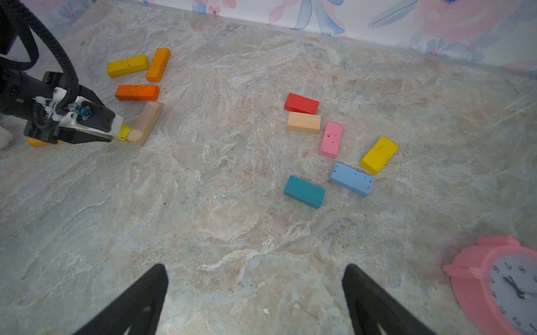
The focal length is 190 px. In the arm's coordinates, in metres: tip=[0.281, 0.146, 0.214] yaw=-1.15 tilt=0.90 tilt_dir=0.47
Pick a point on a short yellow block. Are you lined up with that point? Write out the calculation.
Short yellow block: pixel (379, 155)
Where the gripper would land if lowered vertically: (266, 266)
Error right in the picture ≈ 0.191 m
Error up in the picture ≈ 0.159 m
Picture right, in the arm's axes = (cos(yaw), sin(yaw)) = (cos(-1.15), sin(-1.15)) = (0.408, -0.913)
Picture up, in the arm's axes = (-sin(yaw), cos(yaw)) = (0.913, 0.408)
Move = error right · picture right + error up · picture up = 0.191 · (0.408, -0.913) + 0.159 · (0.913, 0.408) = (0.223, -0.110) m
New position = tip + move = (0.281, 0.146) + (0.223, -0.110) = (0.504, 0.036) m
Distance to move = √(0.223² + (-0.110)²) = 0.249 m
Lined up (within 0.02 m)? 0.249 ≥ 0.02, so no
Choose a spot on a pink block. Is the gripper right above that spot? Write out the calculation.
Pink block: pixel (329, 150)
Where the gripper would land if lowered vertically: (266, 266)
Error right in the picture ≈ 0.111 m
Error up in the picture ≈ 0.169 m
Picture right, in the arm's axes = (cos(yaw), sin(yaw)) = (cos(-1.15), sin(-1.15)) = (0.408, -0.913)
Picture up, in the arm's axes = (-sin(yaw), cos(yaw)) = (0.913, 0.408)
Move = error right · picture right + error up · picture up = 0.111 · (0.408, -0.913) + 0.169 · (0.913, 0.408) = (0.200, -0.032) m
New position = tip + move = (0.281, 0.146) + (0.200, -0.032) = (0.481, 0.114) m
Distance to move = √(0.200² + (-0.032)²) = 0.203 m
Lined up (within 0.02 m)? 0.203 ≥ 0.02, so no
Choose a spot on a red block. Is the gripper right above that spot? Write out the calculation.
Red block: pixel (299, 103)
Where the gripper would land if lowered vertically: (266, 266)
Error right in the picture ≈ 0.067 m
Error up in the picture ≈ 0.266 m
Picture right, in the arm's axes = (cos(yaw), sin(yaw)) = (cos(-1.15), sin(-1.15)) = (0.408, -0.913)
Picture up, in the arm's axes = (-sin(yaw), cos(yaw)) = (0.913, 0.408)
Move = error right · picture right + error up · picture up = 0.067 · (0.408, -0.913) + 0.266 · (0.913, 0.408) = (0.270, 0.047) m
New position = tip + move = (0.281, 0.146) + (0.270, 0.047) = (0.551, 0.193) m
Distance to move = √(0.270² + 0.047²) = 0.274 m
Lined up (within 0.02 m)? 0.274 ≥ 0.02, so no
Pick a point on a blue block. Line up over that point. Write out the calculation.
Blue block: pixel (304, 192)
Where the gripper would land if lowered vertically: (266, 266)
Error right in the picture ≈ 0.063 m
Error up in the picture ≈ 0.100 m
Picture right, in the arm's axes = (cos(yaw), sin(yaw)) = (cos(-1.15), sin(-1.15)) = (0.408, -0.913)
Picture up, in the arm's axes = (-sin(yaw), cos(yaw)) = (0.913, 0.408)
Move = error right · picture right + error up · picture up = 0.063 · (0.408, -0.913) + 0.100 · (0.913, 0.408) = (0.117, -0.017) m
New position = tip + move = (0.281, 0.146) + (0.117, -0.017) = (0.398, 0.129) m
Distance to move = √(0.117² + (-0.017)²) = 0.118 m
Lined up already (within 0.02 m)? 0.118 ≥ 0.02, so no
